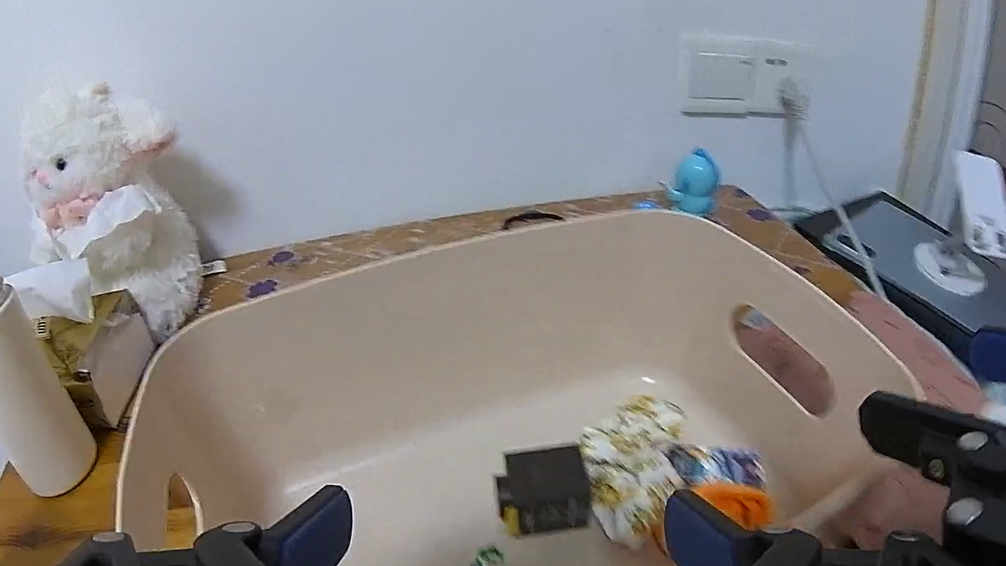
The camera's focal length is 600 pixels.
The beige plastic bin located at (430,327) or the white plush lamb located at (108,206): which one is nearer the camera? beige plastic bin
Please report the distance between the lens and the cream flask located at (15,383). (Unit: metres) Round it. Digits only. 0.26
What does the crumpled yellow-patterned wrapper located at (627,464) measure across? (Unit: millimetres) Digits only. 45
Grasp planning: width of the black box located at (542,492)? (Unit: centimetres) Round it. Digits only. 4
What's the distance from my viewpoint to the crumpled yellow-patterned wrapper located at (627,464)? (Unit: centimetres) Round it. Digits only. 29
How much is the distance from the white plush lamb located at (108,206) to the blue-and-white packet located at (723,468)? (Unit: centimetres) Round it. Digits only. 46
